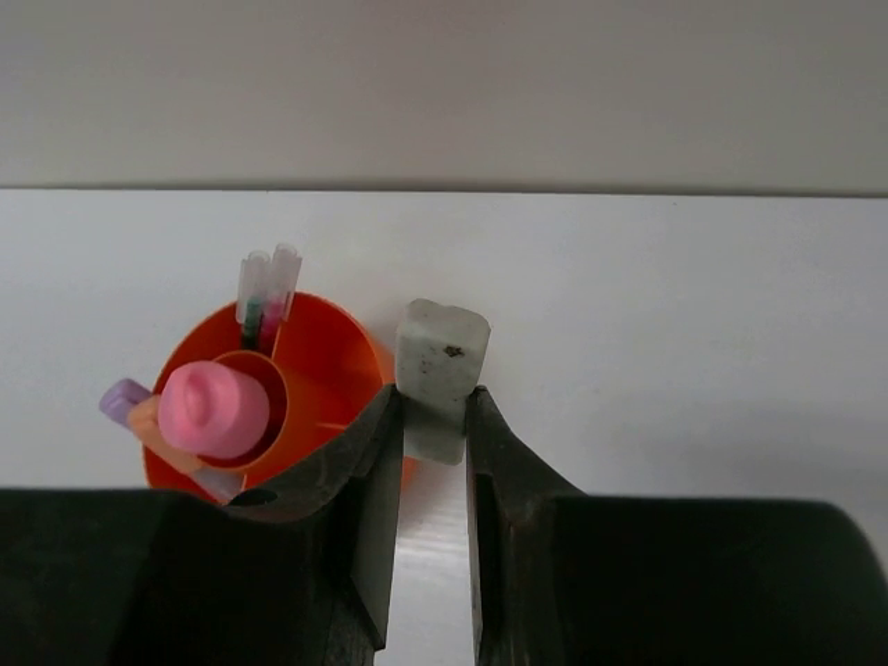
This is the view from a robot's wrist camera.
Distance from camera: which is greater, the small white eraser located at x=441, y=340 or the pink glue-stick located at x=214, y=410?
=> pink glue-stick
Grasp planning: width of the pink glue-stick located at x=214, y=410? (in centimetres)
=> 4.7
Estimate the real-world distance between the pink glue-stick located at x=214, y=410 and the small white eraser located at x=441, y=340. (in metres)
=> 0.157
